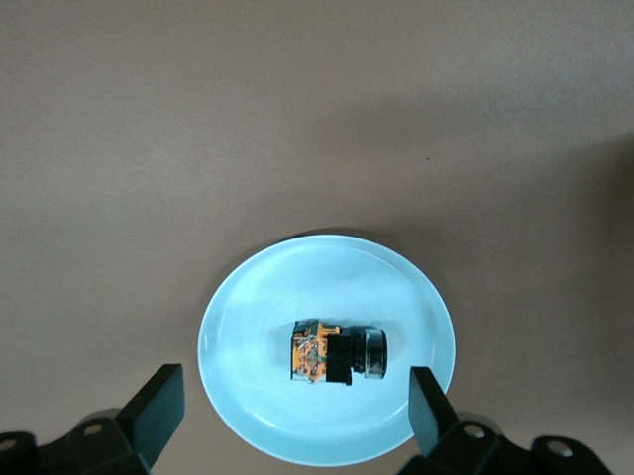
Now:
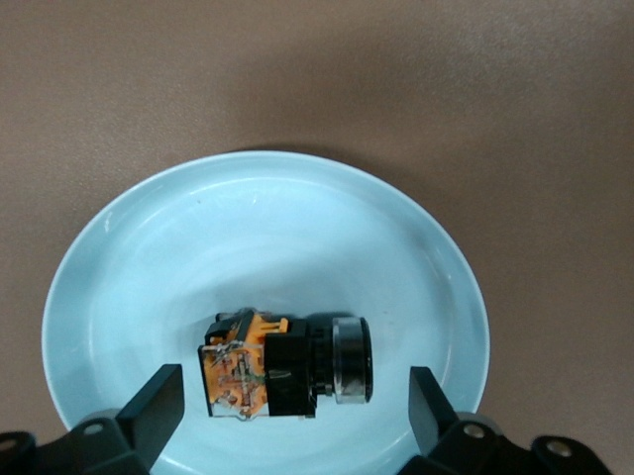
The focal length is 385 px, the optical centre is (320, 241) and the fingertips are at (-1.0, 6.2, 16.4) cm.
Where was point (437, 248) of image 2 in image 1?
[428, 293]
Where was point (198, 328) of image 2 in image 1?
[283, 328]
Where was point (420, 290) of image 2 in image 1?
[417, 316]
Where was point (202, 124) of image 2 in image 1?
[299, 216]
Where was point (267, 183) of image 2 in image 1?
[334, 250]
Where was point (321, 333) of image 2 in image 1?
[358, 337]
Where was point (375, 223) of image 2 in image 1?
[393, 275]
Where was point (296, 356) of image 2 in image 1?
[345, 348]
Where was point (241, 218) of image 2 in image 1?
[316, 267]
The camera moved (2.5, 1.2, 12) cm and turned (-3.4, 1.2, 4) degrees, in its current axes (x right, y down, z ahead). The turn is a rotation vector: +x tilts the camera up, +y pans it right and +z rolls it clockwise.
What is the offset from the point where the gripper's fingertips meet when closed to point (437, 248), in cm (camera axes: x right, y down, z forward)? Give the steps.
Same point in image 1: (428, 293)
Lens distortion: small, but there's too little parallax to triangulate reliably
Depth by eye ~ 15.2 cm
Right of the camera = (x - centre x) * depth / focal length = (437 - 320) * 15.2 / 385 = 4.6 cm
Down from the camera = (y - centre y) * depth / focal length = (248 - 241) * 15.2 / 385 = 0.3 cm
From the fingertips = (right, down, depth) - fingertips = (4.6, 0.3, 15.2) - (-1.0, 6.2, 16.4) = (5.6, -5.9, -1.2) cm
If I closed now, would that point be between the fingertips? no
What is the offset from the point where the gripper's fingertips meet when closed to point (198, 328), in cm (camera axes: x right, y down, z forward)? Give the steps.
Same point in image 1: (283, 328)
Lens distortion: small
Corrected for the turn = (283, 328) rotated by (3.4, -1.2, -4) degrees = (281, 307)
Disparity in x = 281 - 198 = 83 px
Pixels from centre = 281 - 320 = -39 px
Depth = (focal length * move right - pixels from centre * move ahead) / disparity = (385 * 2.5 - (-39) * 12) / 83 = (962.5 - (-468)) / 83 = 1430.5 / 83 = 17.2 cm
Right of the camera = (x - centre x) * depth / focal length = (198 - 320) * 17.2 / 385 = -5.5 cm
Down from the camera = (y - centre y) * depth / focal length = (328 - 241) * 17.2 / 385 = 3.9 cm
From the fingertips = (right, down, depth) - fingertips = (-5.5, 3.9, 17.2) - (-1.0, 6.2, 16.4) = (-4.5, -2.3, 0.8) cm
If I closed now, would that point be between the fingertips? no
